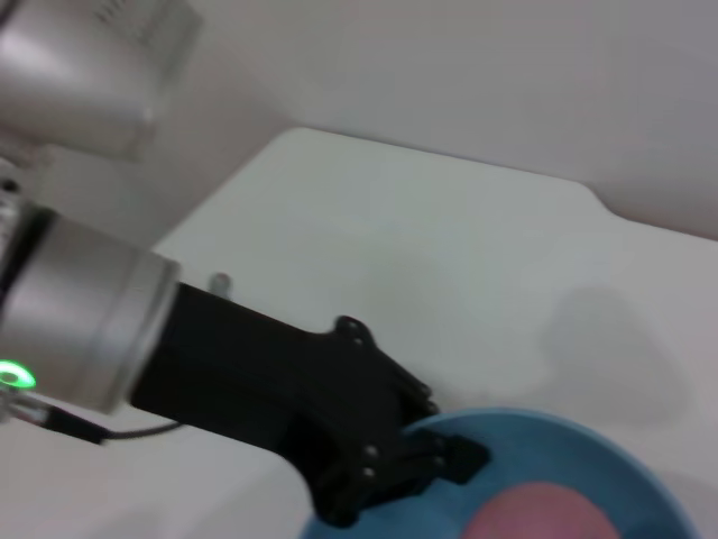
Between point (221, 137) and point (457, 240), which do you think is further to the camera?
point (221, 137)

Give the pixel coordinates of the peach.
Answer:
(543, 514)

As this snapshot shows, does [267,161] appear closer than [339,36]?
No

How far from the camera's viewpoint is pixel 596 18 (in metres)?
0.393

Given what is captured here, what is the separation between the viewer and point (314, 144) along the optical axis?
2.302 ft

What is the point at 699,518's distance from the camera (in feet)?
1.089

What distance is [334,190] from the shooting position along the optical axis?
2.074 feet

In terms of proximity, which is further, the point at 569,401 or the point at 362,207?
the point at 362,207

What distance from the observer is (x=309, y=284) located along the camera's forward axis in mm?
559

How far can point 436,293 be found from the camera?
0.491 meters

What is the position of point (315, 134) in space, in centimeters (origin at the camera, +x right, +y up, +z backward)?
(-5.3, 14.2, -70.5)

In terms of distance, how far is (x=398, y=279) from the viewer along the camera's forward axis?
51.7cm

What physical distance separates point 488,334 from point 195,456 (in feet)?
0.738

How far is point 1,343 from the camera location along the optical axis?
0.725ft

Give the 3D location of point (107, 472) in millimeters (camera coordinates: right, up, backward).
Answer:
(-195, -151, -515)

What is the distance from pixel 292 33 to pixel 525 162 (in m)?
0.222

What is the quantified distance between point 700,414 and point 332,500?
0.694ft

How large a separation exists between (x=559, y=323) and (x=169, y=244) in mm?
422
